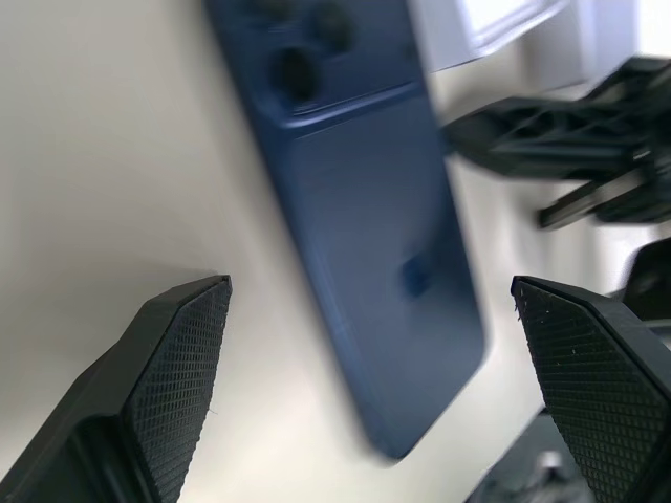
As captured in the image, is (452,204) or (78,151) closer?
(78,151)

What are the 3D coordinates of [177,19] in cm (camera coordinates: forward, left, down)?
(8.9, 3.4, -5.1)

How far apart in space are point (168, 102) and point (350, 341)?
0.252 feet

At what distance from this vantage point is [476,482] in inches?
6.91

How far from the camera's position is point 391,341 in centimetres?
12.8

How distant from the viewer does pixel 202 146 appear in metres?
0.094

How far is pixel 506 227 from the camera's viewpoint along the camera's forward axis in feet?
0.607

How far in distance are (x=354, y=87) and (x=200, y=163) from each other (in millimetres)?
48

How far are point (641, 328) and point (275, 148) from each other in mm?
84

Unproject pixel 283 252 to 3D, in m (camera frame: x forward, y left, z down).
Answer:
(0.108, 0.014, 0.000)

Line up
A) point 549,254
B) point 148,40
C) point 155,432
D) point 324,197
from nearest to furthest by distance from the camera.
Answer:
point 155,432 → point 148,40 → point 324,197 → point 549,254

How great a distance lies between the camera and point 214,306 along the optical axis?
90 mm

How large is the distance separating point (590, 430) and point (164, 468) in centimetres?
7.2

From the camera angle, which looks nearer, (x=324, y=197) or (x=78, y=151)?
(x=78, y=151)

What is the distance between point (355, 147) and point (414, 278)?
0.152 feet

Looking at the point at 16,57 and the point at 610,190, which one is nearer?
the point at 16,57

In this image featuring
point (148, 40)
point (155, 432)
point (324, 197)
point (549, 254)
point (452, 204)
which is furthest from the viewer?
point (549, 254)

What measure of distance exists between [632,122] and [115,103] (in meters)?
0.172

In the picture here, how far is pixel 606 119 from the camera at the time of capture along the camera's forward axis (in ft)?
0.505

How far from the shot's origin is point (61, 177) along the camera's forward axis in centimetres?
7.8

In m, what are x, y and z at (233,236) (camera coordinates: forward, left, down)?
(0.100, 0.025, -0.004)

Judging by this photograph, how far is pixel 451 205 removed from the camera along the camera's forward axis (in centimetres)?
14.7

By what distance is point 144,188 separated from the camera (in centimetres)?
8.7
